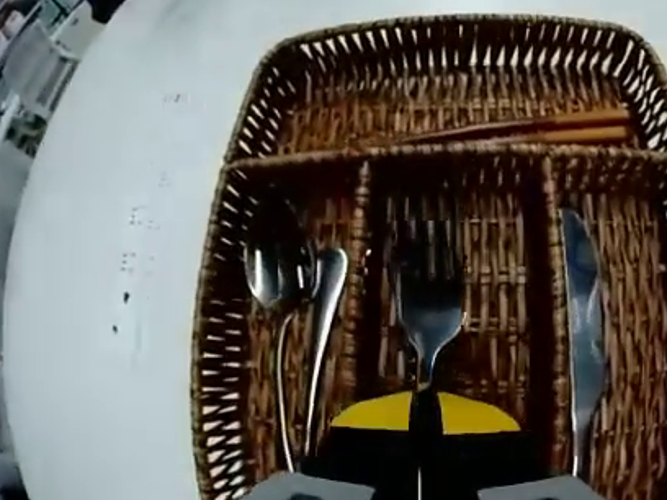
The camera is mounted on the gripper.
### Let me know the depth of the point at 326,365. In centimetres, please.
18.3

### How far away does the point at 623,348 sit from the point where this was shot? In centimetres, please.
12.5

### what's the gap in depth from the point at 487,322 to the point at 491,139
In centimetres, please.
2.4

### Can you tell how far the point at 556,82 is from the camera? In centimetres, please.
17.1

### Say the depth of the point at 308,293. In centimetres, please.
19.3

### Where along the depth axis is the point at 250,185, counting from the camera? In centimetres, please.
19.5

